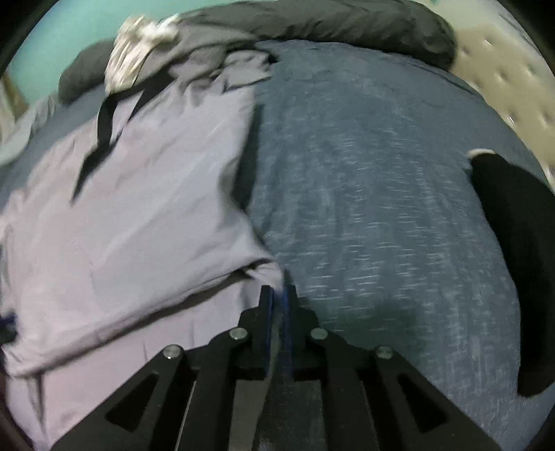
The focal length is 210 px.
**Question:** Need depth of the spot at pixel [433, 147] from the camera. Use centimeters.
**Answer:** 21.1 centimeters

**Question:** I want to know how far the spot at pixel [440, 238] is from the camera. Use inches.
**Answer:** 5.9 inches

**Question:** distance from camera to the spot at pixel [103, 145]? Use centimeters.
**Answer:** 22.3 centimeters

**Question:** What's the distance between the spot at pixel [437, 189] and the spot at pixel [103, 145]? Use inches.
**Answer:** 17.7 inches

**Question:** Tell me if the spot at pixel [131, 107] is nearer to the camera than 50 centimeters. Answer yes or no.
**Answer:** Yes

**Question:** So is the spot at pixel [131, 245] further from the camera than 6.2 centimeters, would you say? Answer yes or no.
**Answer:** Yes

